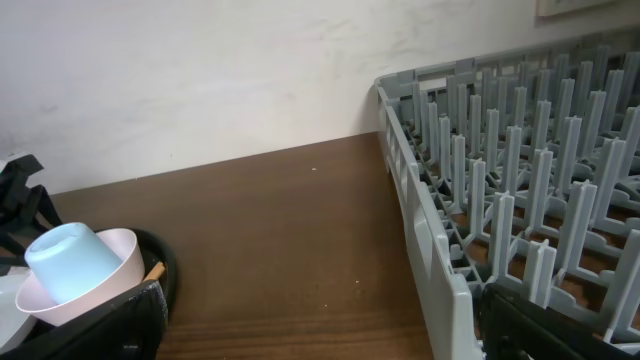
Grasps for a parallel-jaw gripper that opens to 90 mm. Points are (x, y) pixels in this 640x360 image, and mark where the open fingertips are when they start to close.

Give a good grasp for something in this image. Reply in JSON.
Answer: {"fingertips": [[496, 270], [586, 284]]}

